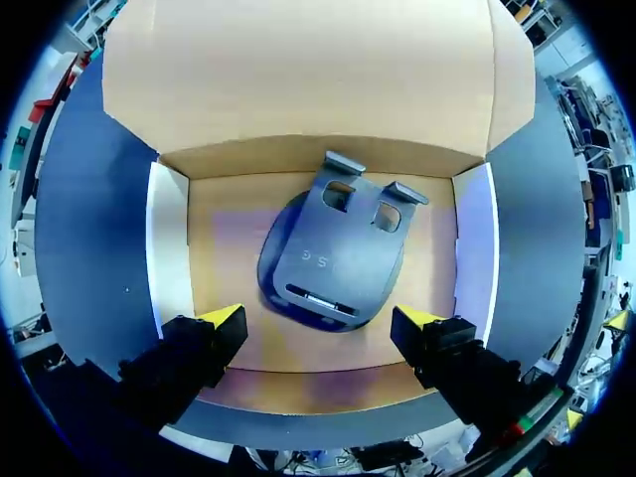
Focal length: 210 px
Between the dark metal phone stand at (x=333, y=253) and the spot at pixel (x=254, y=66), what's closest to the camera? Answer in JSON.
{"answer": "spot at pixel (x=254, y=66)"}
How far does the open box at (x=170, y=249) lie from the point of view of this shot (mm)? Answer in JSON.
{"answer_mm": 105}
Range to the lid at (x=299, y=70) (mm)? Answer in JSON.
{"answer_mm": 66}
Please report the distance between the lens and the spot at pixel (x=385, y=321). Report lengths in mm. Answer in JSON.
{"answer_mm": 124}
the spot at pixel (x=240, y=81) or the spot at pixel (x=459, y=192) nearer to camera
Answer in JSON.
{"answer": "spot at pixel (x=240, y=81)"}
